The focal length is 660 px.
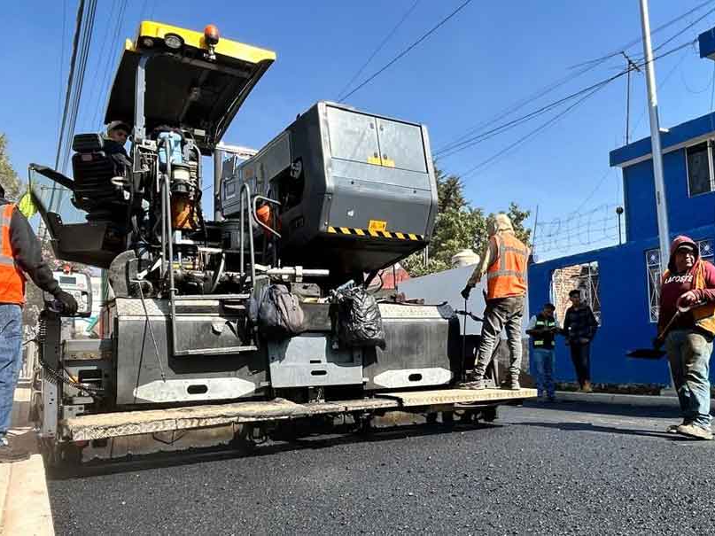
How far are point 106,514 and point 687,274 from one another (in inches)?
171

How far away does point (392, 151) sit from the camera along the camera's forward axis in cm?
535

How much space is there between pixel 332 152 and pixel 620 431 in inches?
127

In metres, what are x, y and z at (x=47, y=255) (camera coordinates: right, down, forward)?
(-10.96, -0.44, 24.48)

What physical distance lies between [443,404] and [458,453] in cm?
72

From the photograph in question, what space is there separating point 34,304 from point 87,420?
85.4 ft

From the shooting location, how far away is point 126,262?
476 cm

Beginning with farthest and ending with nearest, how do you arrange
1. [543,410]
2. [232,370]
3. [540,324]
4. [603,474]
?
[540,324] > [543,410] > [232,370] > [603,474]

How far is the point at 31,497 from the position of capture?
2802 mm

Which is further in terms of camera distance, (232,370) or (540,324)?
(540,324)

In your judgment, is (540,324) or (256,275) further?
(540,324)

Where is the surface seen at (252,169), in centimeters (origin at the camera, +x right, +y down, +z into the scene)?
(-94, -89, 611)

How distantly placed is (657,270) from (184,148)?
975 cm

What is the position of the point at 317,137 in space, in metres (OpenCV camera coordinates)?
(-0.29, -0.97, 5.00)

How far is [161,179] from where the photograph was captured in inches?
190

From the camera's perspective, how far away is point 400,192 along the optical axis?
5.27 metres

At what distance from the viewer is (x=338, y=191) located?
4.93 m

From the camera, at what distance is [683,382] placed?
4.97 meters

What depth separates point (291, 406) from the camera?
4.25 m

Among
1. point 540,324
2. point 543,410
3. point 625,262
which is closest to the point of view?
point 543,410

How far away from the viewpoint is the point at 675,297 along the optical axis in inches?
201

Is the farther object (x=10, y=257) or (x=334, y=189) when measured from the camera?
(x=334, y=189)

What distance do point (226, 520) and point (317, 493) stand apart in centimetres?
55
